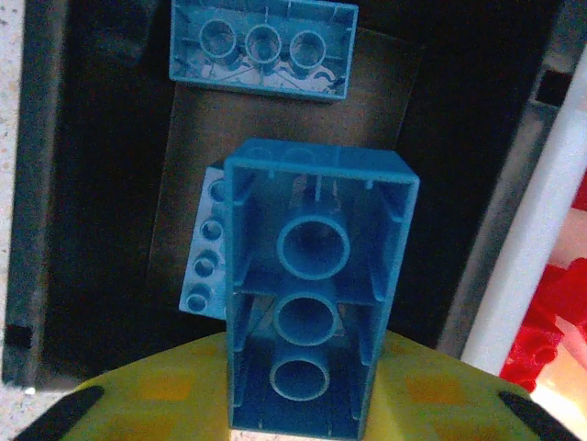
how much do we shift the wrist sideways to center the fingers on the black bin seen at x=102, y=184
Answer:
6.0 cm left.
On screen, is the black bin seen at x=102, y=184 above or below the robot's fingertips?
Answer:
Above.
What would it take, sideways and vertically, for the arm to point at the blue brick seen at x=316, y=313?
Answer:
0.4 cm right, 2.0 cm up.
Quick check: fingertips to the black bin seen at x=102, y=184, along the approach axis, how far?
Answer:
3.3 cm.
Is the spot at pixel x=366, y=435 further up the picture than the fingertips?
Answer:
No.
